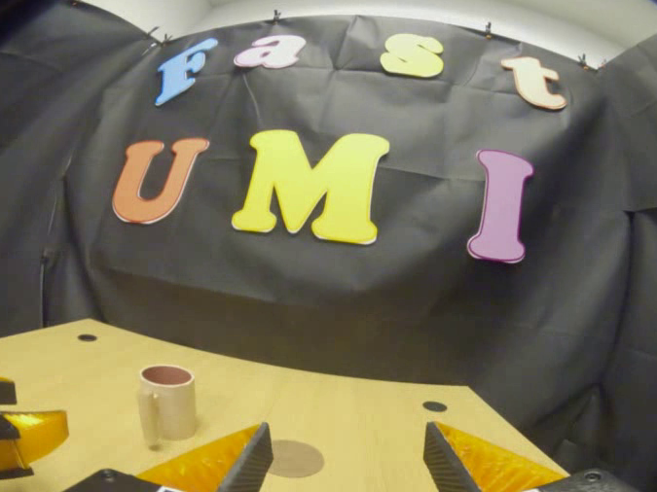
[request] From the camera, how far is pixel x=318, y=234? Report lengths in centimetres. Leave out the unit.
[reply] 75.6
[request] Compared with pixel x=325, y=420, is pixel x=414, y=380 closer to the camera?
[reply] no
[request] Quick check: how far is pixel x=359, y=347 from pixel x=414, y=380? Report lengths in centimetres. Leave out the unit.
[reply] 17.5
[request] Can you measure pixel x=323, y=184 to pixel x=318, y=234? Report lengths in centimetres. Leave out the unit.
[reply] 14.9
[request] Depth to pixel x=601, y=345, please. Report lengths in centimetres. Leave out the unit.
[reply] 58.1
[request] How far off is pixel x=359, y=347 from whoever took this picture? Report lengths in centimetres. Leave out the unit.
[reply] 71.6
